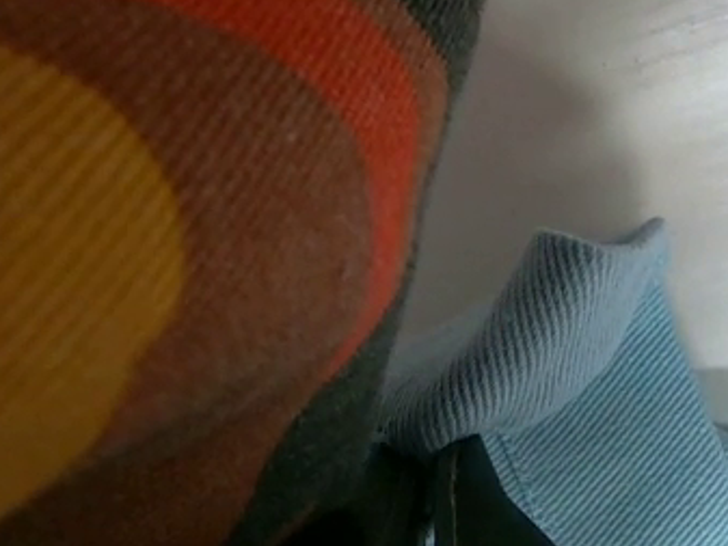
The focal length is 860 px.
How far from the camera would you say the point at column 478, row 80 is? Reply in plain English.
That's 17.3cm.
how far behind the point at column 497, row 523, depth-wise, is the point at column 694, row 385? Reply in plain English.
Around 6.6cm, I think.
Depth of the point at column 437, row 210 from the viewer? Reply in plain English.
About 18.2cm from the camera.
